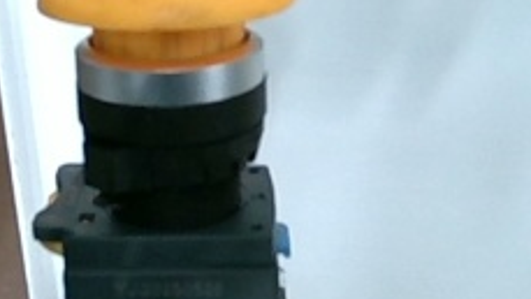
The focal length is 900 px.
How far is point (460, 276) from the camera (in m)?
0.301
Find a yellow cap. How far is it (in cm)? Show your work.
Pixel: (175, 3)
Edge pixels: (40, 6), (286, 6)
Size in pixels = 286 − 40 = 246 px
Physical size ≈ 3.8 cm
Depth = focal length × physical size / size in pixels = 900 × 3.8 / 246 = 13.9 cm
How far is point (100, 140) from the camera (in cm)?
13.8
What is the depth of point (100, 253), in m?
0.136
